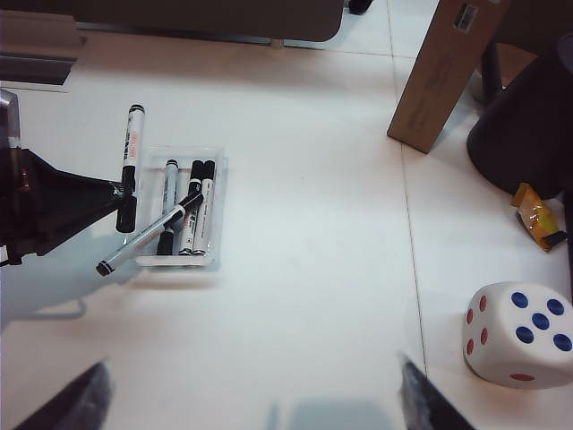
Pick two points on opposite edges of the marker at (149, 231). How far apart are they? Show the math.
Physical size ≈ 14.4 cm
Edges: (98, 272), (200, 193)
Size in the image = √((200 - 98)² + (272 - 193)²) = 129 px
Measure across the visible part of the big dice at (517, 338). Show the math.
Physical size ≈ 10.3 cm
Edges: (517, 283), (517, 387)
Size in the image = 387 - 283 = 104 px
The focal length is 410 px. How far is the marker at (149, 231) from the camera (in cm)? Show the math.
Distance = focal length · physical size / size in the image = 410 · 14.4 / 129 = 45.8 cm
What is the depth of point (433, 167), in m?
0.577
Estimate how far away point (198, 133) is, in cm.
58.9
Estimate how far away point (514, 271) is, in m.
0.492
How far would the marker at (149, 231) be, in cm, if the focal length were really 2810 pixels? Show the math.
Distance = focal length · physical size / size in the image = 2810 · 14.4 / 129 = 313.7 cm
